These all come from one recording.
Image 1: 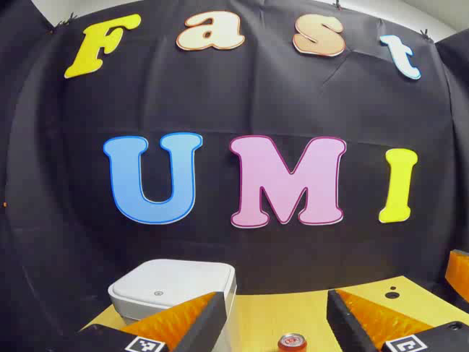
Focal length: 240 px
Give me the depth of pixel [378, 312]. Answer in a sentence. Its depth is about 8.8 cm.
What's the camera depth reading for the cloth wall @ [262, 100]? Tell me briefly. Depth: 67.6 cm.
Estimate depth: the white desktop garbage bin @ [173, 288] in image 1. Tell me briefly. Estimated at 35.7 cm.
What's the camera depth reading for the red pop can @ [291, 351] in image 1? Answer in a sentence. It's about 35.4 cm away.
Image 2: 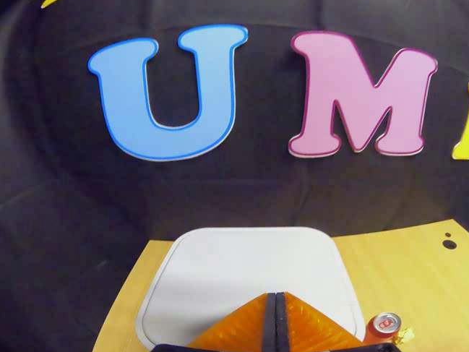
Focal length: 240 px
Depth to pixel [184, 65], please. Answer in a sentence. I'd estimate 40.0 cm.
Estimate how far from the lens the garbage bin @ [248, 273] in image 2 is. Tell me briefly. Depth: 23.5 cm.
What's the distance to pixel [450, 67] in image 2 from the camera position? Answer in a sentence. I'd say 32.4 cm.
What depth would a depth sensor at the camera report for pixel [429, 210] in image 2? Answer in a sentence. Pixel [429, 210] in image 2 sits about 57.3 cm away.
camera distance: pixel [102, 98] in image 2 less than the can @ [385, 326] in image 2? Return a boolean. false
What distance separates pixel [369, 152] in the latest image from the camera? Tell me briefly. Approximately 47.8 cm.
